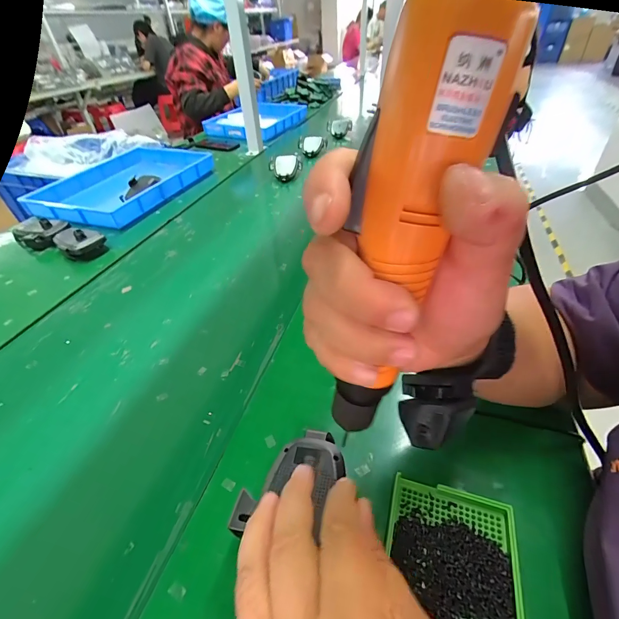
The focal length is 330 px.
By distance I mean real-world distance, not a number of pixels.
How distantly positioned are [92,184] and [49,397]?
71.1 cm

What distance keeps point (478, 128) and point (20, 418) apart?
1.721ft

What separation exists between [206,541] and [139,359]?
10.10 inches

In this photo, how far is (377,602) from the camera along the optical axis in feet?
0.427

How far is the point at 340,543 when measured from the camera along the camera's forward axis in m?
0.149

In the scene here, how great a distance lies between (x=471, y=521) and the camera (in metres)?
0.261

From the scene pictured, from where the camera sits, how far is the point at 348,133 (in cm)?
112.1

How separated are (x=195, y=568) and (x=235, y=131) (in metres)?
1.195

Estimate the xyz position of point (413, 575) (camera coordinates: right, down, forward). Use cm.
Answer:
(7.6, 19.3, 23.7)

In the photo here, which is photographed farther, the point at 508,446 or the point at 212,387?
the point at 212,387

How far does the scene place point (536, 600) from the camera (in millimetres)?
237

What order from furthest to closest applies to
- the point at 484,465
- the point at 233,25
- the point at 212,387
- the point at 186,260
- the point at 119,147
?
the point at 119,147 → the point at 233,25 → the point at 186,260 → the point at 212,387 → the point at 484,465

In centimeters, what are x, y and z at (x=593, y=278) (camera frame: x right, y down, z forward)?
(23.1, -2.5, 26.5)

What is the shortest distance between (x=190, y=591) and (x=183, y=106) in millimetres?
1613

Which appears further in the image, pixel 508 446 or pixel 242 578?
pixel 508 446

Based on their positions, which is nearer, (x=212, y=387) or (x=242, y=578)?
(x=242, y=578)

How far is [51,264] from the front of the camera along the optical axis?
64.1 centimetres

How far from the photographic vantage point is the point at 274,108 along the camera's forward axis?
1.329 meters

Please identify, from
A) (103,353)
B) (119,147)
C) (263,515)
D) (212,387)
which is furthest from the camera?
(119,147)

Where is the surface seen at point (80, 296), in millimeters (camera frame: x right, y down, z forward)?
(-396, -22, 566)

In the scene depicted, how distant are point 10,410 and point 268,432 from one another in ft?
1.064

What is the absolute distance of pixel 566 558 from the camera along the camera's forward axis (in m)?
0.254

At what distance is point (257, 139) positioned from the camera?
3.320 ft
